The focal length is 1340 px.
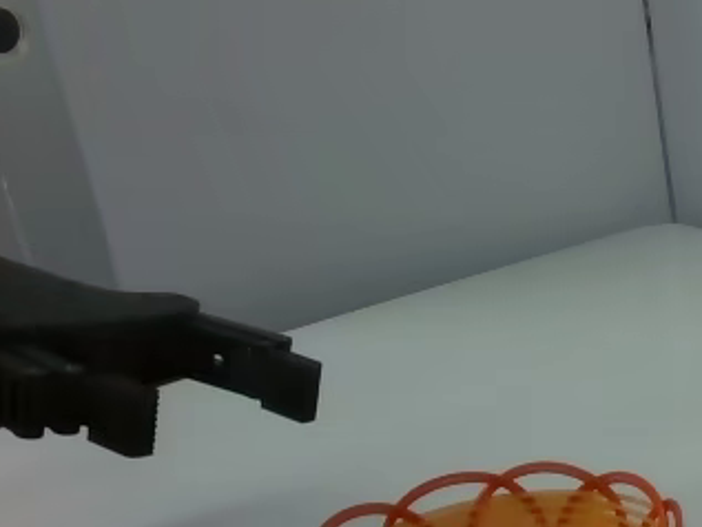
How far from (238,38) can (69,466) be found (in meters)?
0.294

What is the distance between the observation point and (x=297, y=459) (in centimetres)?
65.6

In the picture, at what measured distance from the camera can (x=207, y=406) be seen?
30.32 inches

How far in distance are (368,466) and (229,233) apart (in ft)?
0.978

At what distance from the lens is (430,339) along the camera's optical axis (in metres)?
0.798

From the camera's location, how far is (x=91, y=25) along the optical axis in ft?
2.758

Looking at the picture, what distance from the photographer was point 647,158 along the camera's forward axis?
95.1 centimetres

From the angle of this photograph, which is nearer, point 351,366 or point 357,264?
point 351,366

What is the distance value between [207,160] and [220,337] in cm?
45.7

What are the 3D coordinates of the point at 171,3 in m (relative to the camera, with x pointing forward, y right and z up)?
(0.848, -0.109, 0.159)

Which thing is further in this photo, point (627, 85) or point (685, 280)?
point (627, 85)

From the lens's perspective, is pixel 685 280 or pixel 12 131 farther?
pixel 12 131

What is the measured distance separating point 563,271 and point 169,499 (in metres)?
0.349

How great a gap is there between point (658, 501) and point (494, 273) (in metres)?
0.495

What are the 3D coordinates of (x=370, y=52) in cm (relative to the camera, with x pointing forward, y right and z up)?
(88.3, 1.3, 13.8)

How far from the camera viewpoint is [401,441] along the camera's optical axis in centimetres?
64.8

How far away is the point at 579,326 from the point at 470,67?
0.226 metres

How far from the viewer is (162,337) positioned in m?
0.426

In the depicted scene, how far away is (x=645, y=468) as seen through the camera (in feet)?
1.823

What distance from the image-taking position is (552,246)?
0.945 m

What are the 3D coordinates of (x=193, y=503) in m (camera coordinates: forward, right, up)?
(0.633, -0.073, -0.112)
